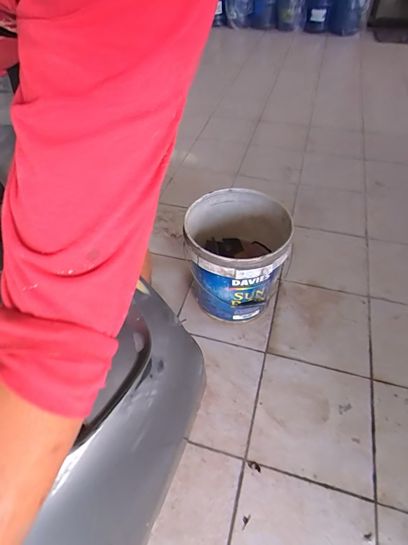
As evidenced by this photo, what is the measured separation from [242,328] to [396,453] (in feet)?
1.638

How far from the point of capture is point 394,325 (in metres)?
1.021

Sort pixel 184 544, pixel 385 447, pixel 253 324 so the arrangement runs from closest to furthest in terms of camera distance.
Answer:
pixel 184 544, pixel 385 447, pixel 253 324

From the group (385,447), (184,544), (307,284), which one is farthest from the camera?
(307,284)

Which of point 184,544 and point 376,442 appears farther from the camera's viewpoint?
point 376,442

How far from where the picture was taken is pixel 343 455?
81.0cm

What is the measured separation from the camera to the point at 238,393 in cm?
90.6

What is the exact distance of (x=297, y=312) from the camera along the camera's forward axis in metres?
1.072

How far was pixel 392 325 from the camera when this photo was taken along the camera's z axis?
3.344 ft

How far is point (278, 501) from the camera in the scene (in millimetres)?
750

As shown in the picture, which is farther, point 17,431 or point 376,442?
point 376,442

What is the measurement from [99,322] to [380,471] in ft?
2.859

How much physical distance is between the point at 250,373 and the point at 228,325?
0.166 meters

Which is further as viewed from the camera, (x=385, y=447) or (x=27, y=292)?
(x=385, y=447)

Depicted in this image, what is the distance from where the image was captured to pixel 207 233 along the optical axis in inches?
43.62

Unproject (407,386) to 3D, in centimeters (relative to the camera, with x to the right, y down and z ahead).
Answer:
(57.1, 32.0, 92.0)

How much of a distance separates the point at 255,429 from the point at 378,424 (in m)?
0.318

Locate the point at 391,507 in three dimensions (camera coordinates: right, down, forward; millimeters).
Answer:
(423, 531, 741)

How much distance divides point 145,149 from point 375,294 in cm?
119.4

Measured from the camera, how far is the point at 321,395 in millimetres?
906

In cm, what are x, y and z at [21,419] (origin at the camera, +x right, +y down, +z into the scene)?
(-12.1, 9.7, 21.7)

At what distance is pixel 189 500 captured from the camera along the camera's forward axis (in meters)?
0.752

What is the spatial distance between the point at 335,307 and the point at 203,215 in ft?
1.710
